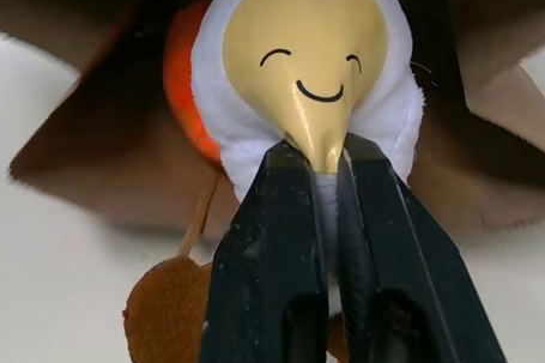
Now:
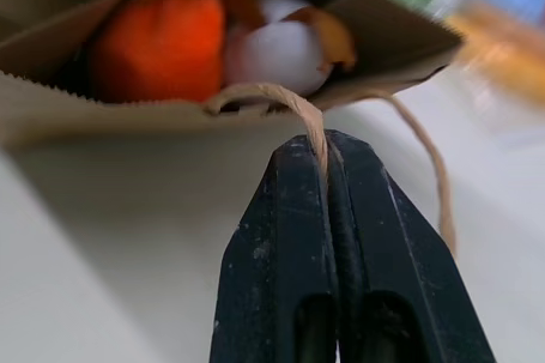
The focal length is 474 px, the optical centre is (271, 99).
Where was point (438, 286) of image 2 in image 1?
on the gripper
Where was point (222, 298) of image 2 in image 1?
on the gripper
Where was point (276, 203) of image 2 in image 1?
on the gripper
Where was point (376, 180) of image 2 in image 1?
on the gripper
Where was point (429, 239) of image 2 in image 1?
on the gripper
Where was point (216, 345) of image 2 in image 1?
on the gripper
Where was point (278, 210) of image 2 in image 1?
on the gripper
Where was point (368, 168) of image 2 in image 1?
on the gripper
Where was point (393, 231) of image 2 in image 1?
on the gripper
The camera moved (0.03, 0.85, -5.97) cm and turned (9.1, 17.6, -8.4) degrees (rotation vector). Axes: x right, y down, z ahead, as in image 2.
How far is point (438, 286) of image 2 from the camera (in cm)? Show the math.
In image 1: it moves with the camera, so can't triangulate
Estimated depth: about 5.9 cm
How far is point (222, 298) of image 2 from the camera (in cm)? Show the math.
In image 1: it moves with the camera, so can't triangulate
Estimated depth: about 6.0 cm
